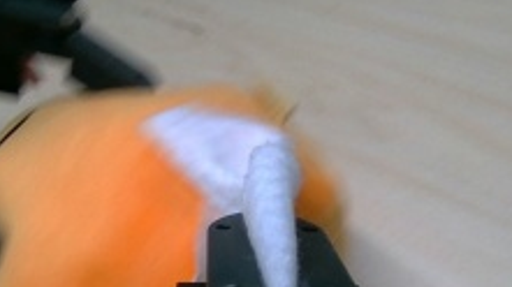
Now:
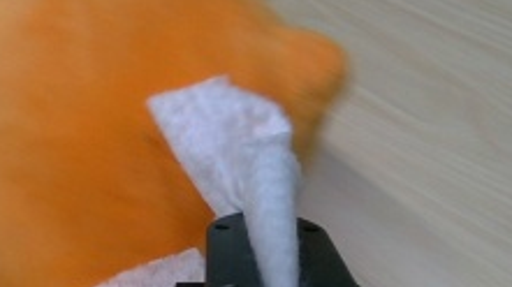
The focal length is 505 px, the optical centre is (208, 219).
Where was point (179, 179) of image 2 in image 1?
out of view
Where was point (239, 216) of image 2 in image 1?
moved
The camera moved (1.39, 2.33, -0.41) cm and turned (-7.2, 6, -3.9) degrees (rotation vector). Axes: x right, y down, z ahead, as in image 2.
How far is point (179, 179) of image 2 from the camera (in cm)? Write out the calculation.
In image 1: out of view, so can't triangulate
Estimated depth ≈ 10.9 cm
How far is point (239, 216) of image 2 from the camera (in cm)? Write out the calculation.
In image 1: it moved, so can't triangulate
Estimated depth ≈ 10.5 cm
